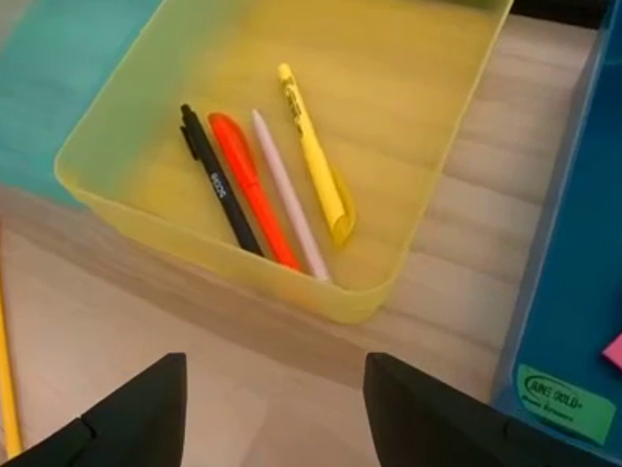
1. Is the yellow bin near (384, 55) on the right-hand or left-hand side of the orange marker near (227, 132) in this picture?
Right
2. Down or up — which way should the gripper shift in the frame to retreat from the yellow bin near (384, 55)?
Down
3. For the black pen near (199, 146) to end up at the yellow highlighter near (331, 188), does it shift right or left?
Right
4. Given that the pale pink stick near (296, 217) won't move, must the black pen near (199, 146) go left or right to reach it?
Right
